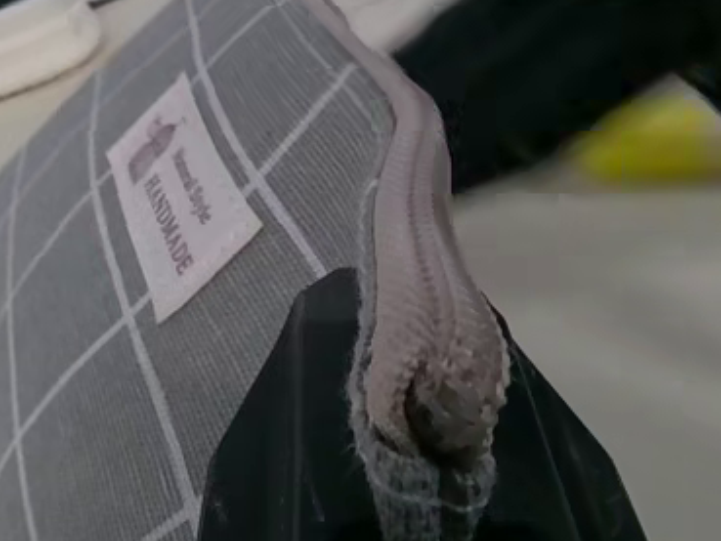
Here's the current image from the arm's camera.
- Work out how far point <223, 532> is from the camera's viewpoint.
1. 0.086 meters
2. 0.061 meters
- 2
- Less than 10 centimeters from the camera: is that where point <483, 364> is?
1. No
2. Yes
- 2
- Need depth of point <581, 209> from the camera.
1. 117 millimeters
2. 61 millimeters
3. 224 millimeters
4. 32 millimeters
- 3
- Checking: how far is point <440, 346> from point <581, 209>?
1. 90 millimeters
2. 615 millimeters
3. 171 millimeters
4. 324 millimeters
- 3
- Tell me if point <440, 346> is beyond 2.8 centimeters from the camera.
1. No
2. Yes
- 2
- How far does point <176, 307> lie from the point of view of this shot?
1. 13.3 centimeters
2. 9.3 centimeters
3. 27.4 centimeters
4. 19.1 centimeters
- 1
